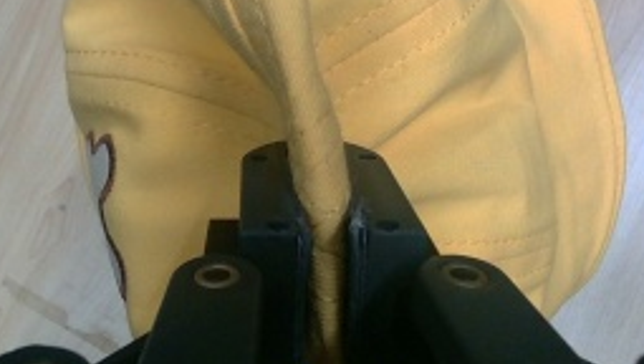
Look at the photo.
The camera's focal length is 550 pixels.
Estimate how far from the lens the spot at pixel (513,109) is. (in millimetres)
From the lens, the spot at pixel (513,109) is about 152 mm away.

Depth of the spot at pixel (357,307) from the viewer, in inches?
The range from the camera to the spot at pixel (357,307) is 3.3 in.

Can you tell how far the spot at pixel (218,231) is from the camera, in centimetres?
The estimated depth of the spot at pixel (218,231) from the camera is 9.2 cm.

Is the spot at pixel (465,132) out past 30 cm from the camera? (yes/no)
No

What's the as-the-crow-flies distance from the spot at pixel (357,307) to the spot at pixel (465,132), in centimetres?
A string stretched from the spot at pixel (357,307) to the spot at pixel (465,132) would measure 7.4 cm.

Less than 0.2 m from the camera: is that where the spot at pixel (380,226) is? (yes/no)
Yes

